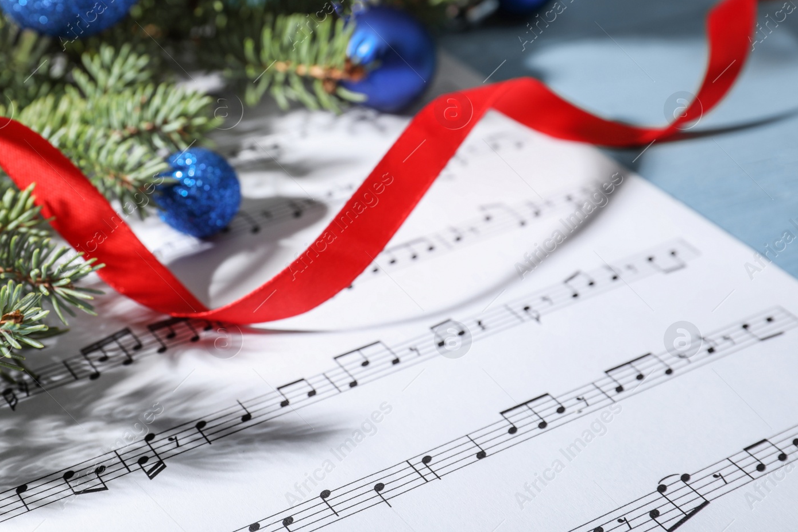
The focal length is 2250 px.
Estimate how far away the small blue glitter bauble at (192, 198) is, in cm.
70.2
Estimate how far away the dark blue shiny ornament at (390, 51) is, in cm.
76.4
